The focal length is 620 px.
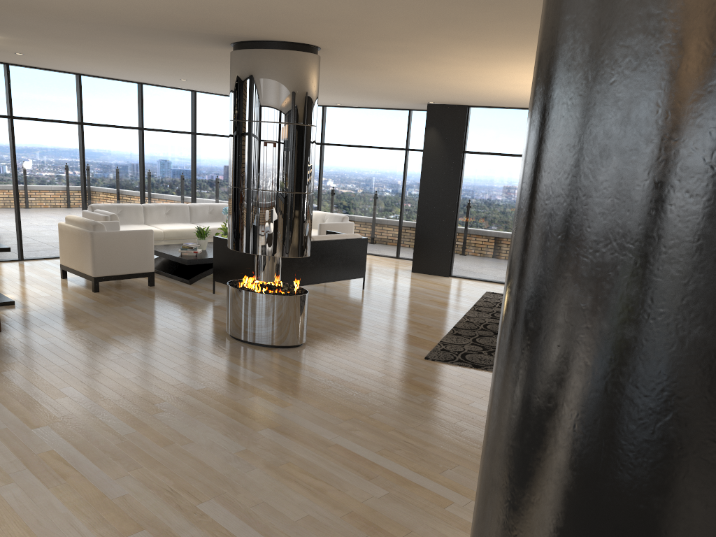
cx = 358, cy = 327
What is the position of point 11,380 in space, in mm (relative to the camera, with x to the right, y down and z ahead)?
(-2666, 403, 4749)

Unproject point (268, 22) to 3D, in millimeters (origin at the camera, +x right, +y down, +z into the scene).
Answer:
(-649, -2224, 4493)

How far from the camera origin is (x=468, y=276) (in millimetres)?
10339

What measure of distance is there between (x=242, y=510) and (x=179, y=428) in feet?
3.61

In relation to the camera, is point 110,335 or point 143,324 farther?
point 143,324

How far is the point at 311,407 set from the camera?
464cm

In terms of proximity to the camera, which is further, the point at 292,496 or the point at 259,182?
the point at 259,182

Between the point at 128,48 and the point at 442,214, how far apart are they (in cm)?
546

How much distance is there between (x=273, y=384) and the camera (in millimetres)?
5052

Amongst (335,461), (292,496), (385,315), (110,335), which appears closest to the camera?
(292,496)

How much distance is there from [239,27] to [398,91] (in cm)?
410

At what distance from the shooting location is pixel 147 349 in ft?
18.6

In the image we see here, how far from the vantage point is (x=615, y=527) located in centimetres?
98

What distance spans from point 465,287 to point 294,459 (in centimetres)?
628

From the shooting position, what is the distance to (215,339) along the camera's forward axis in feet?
20.0

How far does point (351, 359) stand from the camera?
580 centimetres

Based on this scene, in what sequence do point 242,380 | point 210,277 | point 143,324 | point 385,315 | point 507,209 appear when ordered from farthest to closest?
point 507,209 > point 210,277 > point 385,315 > point 143,324 > point 242,380

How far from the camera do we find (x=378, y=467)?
12.5ft

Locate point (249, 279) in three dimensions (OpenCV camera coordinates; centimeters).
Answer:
(-107, -47, 605)

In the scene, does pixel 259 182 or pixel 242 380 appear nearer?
pixel 242 380

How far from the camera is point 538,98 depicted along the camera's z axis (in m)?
1.00

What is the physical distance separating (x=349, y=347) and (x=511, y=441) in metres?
5.08

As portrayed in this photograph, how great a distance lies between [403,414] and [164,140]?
25.7 feet
